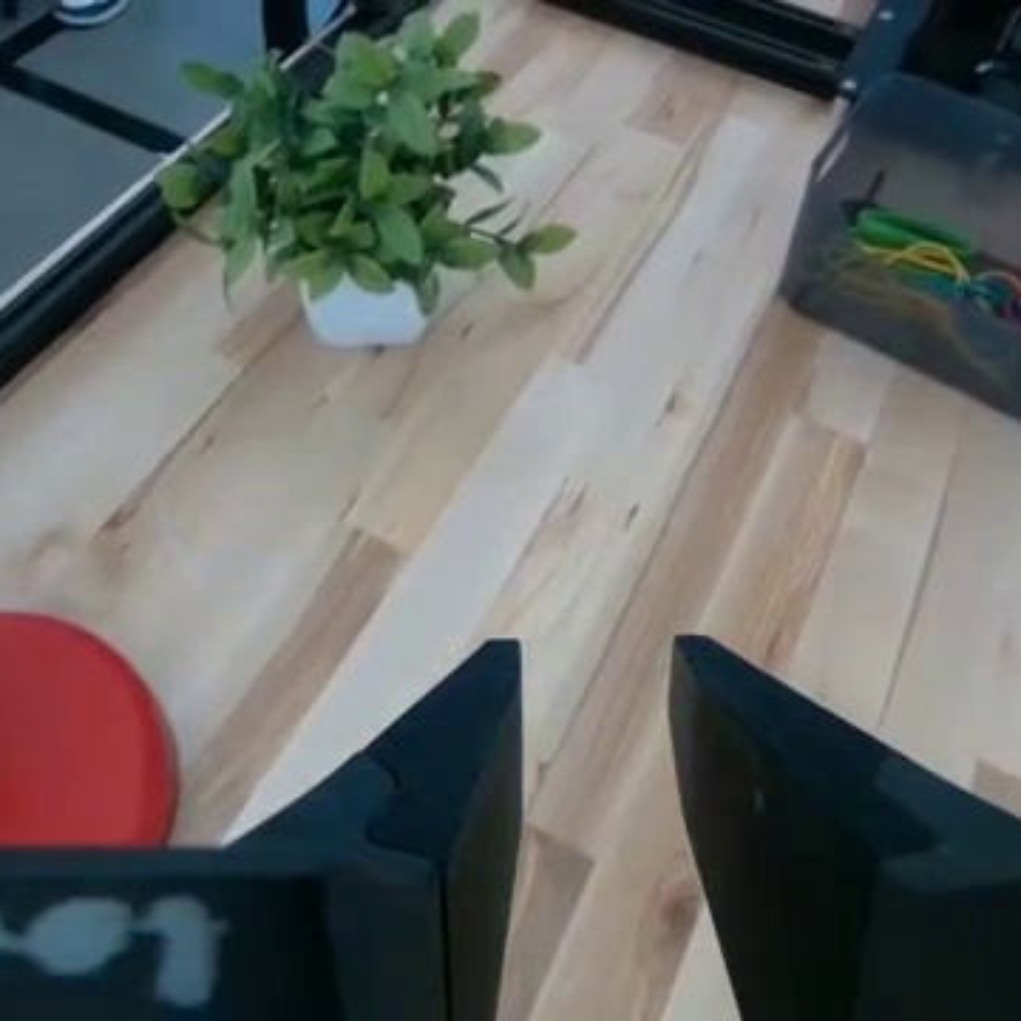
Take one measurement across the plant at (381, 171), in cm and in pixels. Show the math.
True size ≈ 17.0 cm
Endpoints: (178, 217), (538, 137)
Size in the image = √((538 − 178)² + (217 − 137)²) = 369 px
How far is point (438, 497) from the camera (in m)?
0.447
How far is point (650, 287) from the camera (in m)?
0.540
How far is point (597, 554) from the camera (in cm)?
43.8
